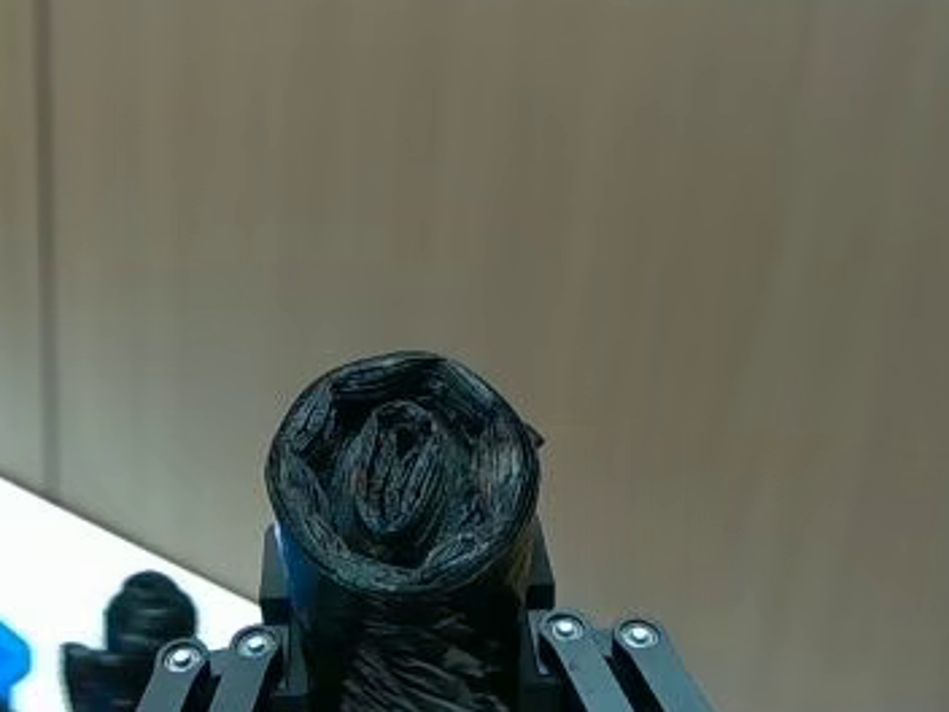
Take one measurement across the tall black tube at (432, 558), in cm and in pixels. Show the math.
True size: about 3.0 cm
Edge pixels: (286, 570), (530, 551)
Size in pixels = sqrt((530 - 286)^2 + (570 - 551)^2) = 245 px
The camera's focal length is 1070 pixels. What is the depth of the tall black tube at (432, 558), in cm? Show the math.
Depth = focal length * true size / size in pixels = 1070 * 3.0 / 245 = 13.1 cm
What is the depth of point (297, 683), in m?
0.136
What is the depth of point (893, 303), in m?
0.416
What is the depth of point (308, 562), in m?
0.125
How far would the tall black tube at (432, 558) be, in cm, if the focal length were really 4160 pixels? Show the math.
Depth = focal length * true size / size in pixels = 4160 * 3.0 / 245 = 50.9 cm
